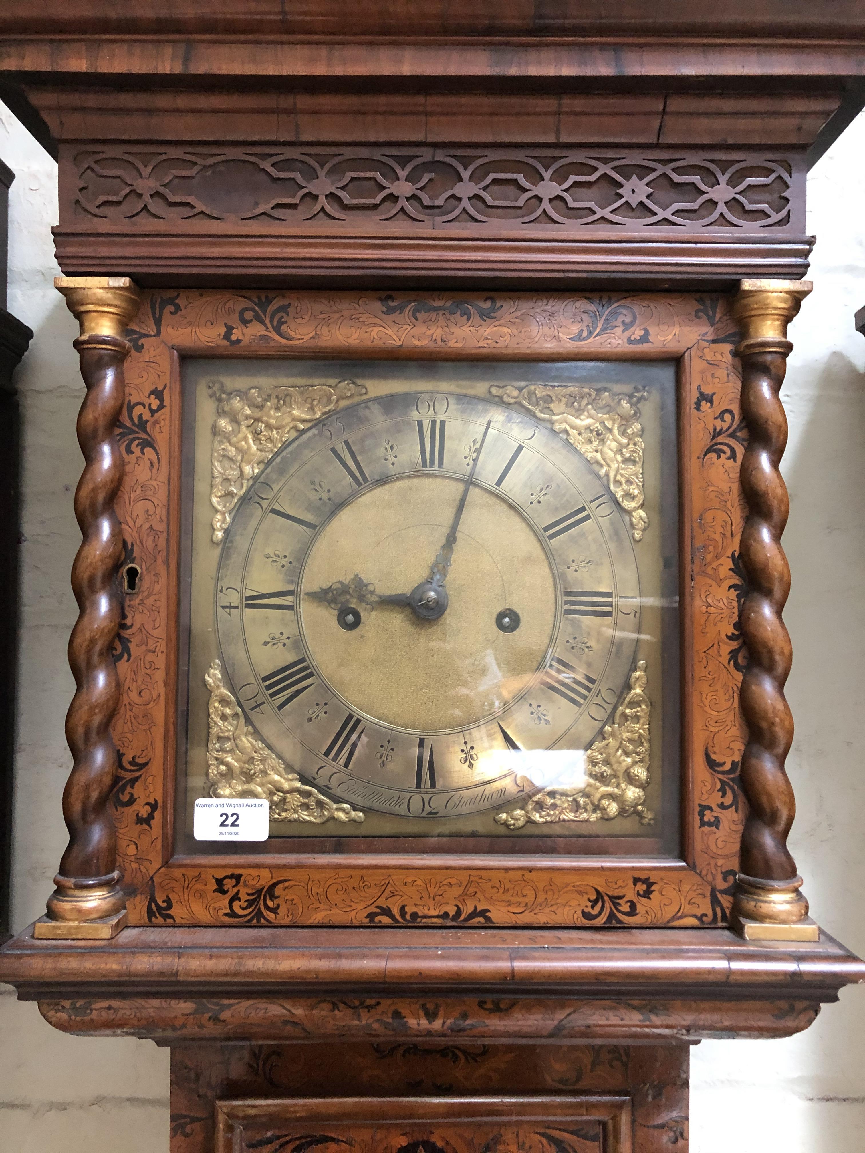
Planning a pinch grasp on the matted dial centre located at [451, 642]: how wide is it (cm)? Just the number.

13.7

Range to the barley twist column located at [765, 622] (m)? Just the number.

0.525

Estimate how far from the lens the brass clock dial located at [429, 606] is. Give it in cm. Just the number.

54.2

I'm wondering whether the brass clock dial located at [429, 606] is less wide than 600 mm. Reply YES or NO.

YES

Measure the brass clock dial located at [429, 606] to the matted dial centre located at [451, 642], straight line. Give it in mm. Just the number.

23

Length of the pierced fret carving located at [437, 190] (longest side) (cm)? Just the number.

37.3

